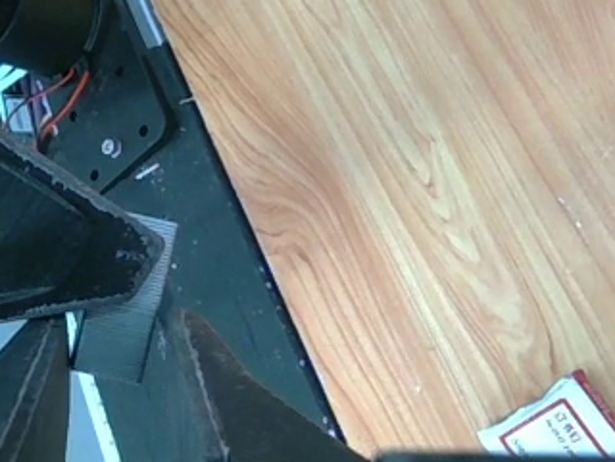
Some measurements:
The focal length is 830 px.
(1) Give me the range from the camera to the spot at (589,237). Measure in mm. Answer in JSON.
Solution: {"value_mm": 309}
(2) From the spot at (573,124), how far is the spot at (442,345) in mm? Answer in JSON.
Solution: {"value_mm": 92}
(3) Report the depth value at the spot at (442,345). Measure in mm. Answer in JSON.
Solution: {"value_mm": 332}
(4) How far is the spot at (56,68) from me, looking through this camera in mm? Answer in JSON.
Solution: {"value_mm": 430}
(5) Find the depth of the spot at (60,139). Measure in mm. Answer in JSON.
Solution: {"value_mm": 452}
